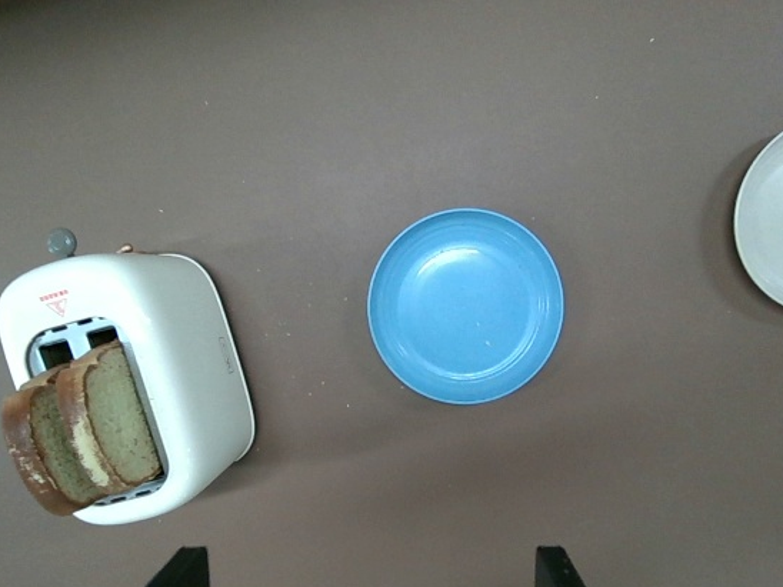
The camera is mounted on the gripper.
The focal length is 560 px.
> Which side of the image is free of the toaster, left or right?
Right.
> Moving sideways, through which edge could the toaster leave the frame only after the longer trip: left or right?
Right.
